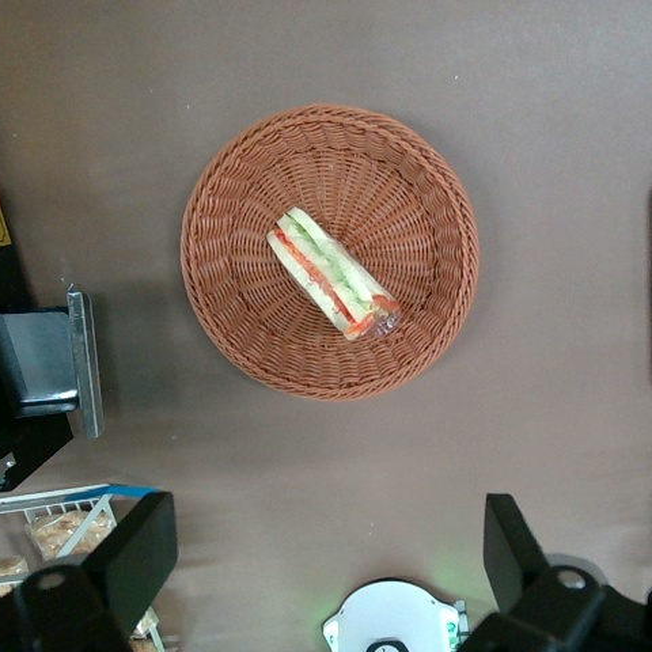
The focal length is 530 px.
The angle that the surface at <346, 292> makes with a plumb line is 51 deg.
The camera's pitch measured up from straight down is 19 deg.
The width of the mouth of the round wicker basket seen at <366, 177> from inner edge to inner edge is 10.8 in.
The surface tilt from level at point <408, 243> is 3 deg.
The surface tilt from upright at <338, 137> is 29 deg.
